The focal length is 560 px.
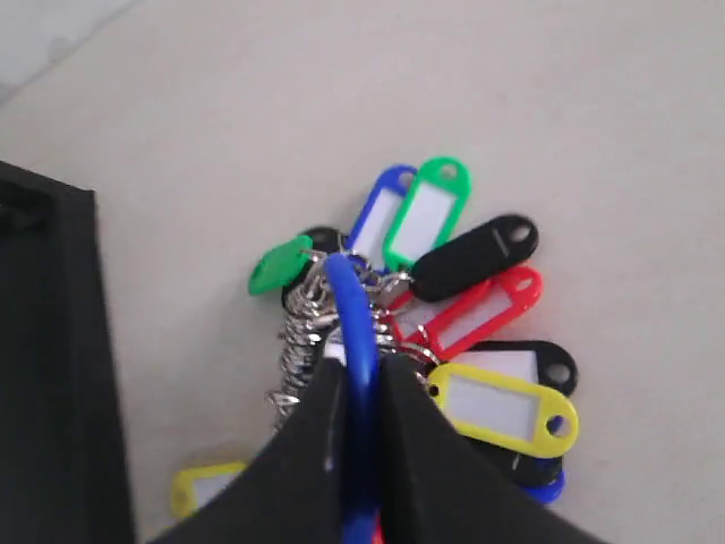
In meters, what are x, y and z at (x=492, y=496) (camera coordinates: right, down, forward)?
(0.016, 0.030, 0.069)

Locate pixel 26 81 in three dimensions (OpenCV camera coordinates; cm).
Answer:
(-19.6, -9.8, 33.1)

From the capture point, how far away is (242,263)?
24.1 cm

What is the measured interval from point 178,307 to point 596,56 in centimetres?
19.6

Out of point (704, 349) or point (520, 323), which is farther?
point (520, 323)

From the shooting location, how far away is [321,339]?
0.622 ft

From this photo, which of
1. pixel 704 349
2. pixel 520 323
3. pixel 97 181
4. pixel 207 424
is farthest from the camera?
pixel 97 181

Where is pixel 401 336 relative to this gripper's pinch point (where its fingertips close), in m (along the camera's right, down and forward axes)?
(0.014, -0.002, 0.068)

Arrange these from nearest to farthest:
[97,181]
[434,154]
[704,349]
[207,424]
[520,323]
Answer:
[704,349], [520,323], [434,154], [207,424], [97,181]

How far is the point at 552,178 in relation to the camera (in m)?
0.192

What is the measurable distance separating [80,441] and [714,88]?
27.6 centimetres

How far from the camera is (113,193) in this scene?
282 millimetres

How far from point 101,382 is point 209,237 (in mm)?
84

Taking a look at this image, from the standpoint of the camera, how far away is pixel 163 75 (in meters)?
0.282

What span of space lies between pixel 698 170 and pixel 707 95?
0.024m

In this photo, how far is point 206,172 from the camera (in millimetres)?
259

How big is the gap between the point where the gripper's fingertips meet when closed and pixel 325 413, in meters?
0.031

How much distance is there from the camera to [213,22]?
273mm

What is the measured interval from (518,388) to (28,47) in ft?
1.083

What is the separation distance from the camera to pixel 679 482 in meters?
0.163

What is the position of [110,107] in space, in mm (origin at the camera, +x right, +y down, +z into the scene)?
(-131, -74, 295)

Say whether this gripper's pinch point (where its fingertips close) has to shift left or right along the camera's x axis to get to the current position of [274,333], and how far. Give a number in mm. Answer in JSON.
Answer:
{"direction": "left", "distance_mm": 35}

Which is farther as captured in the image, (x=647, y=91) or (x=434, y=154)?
(x=434, y=154)

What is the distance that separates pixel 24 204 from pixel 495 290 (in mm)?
229

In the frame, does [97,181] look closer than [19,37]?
Yes

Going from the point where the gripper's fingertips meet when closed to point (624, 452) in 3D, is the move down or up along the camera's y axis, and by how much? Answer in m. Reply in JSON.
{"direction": "down", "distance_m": 0.030}

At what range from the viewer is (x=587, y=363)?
178 mm
